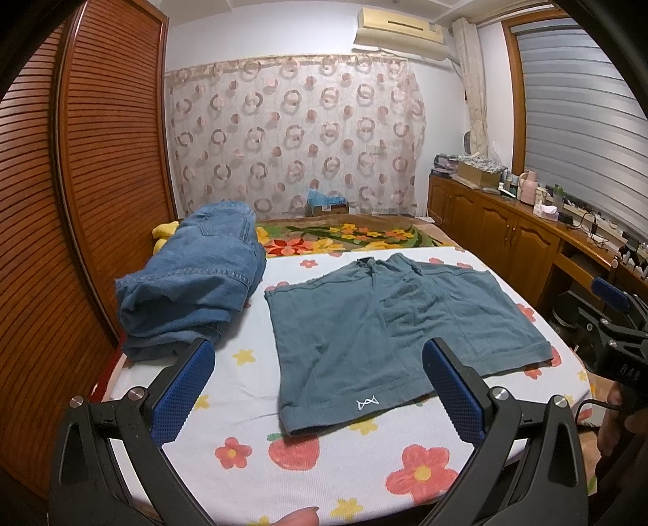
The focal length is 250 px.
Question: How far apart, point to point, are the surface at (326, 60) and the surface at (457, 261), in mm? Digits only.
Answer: 2074

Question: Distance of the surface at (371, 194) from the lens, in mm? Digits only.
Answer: 2187

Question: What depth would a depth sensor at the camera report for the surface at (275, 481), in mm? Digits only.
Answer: 169

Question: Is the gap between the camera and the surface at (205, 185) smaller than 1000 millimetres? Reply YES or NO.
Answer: NO.

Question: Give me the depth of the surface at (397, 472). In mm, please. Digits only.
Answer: 171

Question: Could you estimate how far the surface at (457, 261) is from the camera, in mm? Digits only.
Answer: 512

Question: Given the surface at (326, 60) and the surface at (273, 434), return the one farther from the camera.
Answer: surface at (326, 60)

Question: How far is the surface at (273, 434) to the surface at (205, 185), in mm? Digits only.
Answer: 2337

